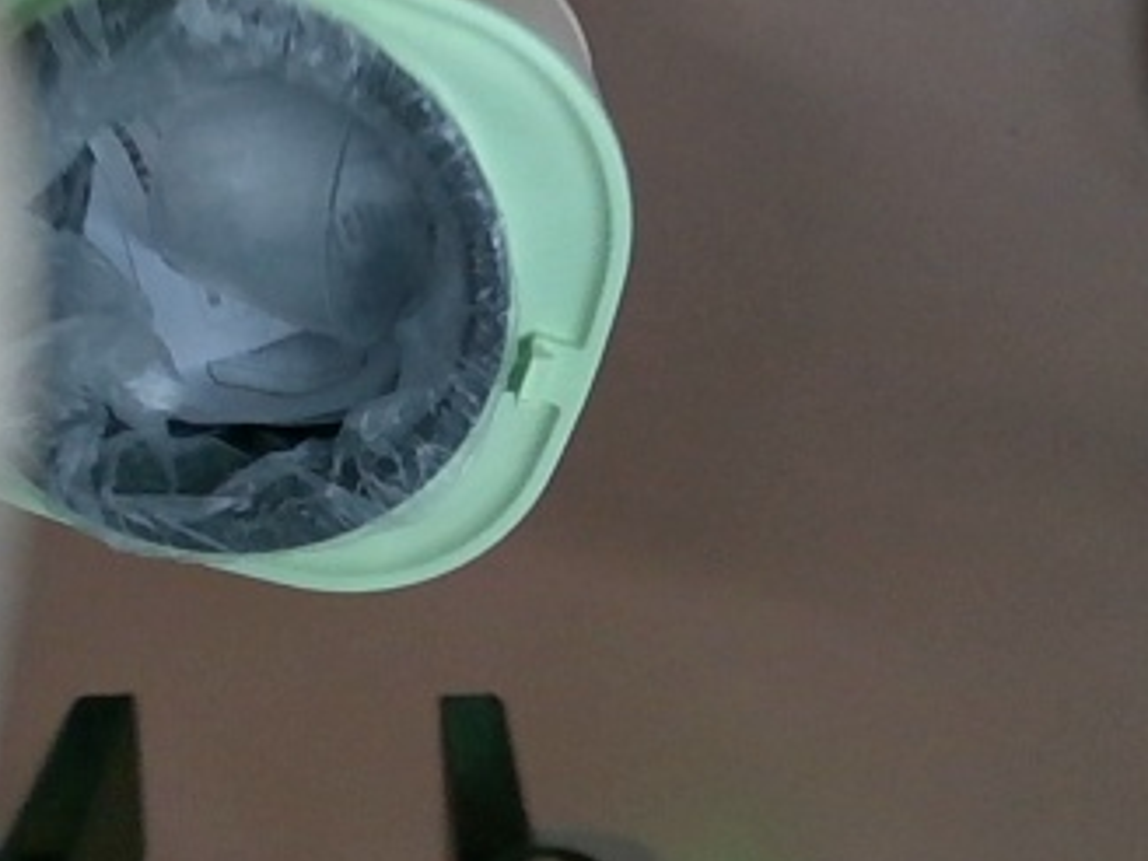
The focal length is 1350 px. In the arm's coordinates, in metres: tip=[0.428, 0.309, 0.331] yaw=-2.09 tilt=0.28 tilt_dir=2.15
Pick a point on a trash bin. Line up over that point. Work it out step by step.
Trash bin: pixel (264, 246)
Going straight down, the gripper lands at: (431, 243)
Error right in the image ≈ -0.040 m
Error up in the image ≈ -0.003 m
Image right, in the arm's axes = (cos(yaw), sin(yaw)) = (cos(-2.09), sin(-2.09)) = (-0.496, -0.868)
Image up, in the arm's axes = (-sin(yaw), cos(yaw)) = (0.868, -0.496)
Move = error right · image right + error up · image up = -0.040 · (-0.496, -0.868) + (-0.003) · (0.868, -0.496) = (0.017, 0.036) m
Goal = tip + move = (0.428, 0.309) + (0.017, 0.036) = (0.445, 0.345) m
Distance to move = √(0.017² + 0.036²) = 0.040 m
Already lined up (within 0.02 m)? 0.040 ≥ 0.02, so no
